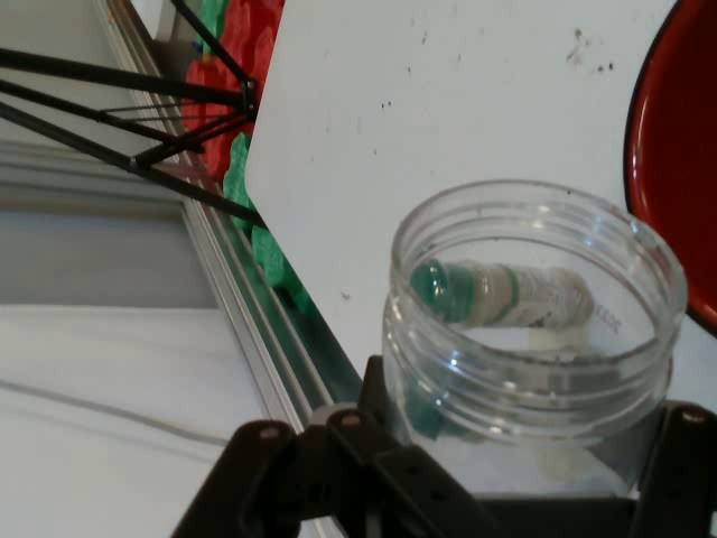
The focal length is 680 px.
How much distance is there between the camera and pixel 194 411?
759 millimetres

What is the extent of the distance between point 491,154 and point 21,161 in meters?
0.80

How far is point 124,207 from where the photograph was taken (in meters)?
1.07

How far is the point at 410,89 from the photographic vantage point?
502 mm

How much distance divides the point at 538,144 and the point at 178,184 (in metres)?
0.50

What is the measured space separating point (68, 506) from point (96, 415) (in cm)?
11.4

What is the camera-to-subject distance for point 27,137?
47.00 inches

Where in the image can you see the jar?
[532,325]

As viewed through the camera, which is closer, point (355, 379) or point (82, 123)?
point (355, 379)

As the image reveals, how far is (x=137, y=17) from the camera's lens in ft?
5.63

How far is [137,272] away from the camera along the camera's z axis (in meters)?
0.95

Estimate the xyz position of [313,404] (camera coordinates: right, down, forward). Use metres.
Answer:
(-0.047, 0.138, 0.696)

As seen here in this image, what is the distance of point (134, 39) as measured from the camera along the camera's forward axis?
1.66 m

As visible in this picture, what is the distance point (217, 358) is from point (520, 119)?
0.56 meters

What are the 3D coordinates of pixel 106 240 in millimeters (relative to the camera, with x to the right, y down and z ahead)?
(-368, -43, 998)

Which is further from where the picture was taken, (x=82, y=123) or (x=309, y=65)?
(x=82, y=123)

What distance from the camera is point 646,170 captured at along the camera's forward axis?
25.5 centimetres

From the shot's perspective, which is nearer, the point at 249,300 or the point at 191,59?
the point at 249,300
